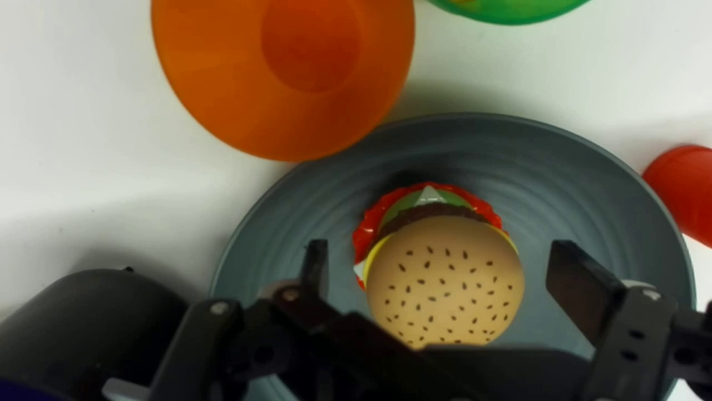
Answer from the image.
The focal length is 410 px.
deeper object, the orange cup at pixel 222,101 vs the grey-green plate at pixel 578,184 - the grey-green plate
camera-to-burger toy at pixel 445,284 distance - 0.161 metres
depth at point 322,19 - 0.190 metres
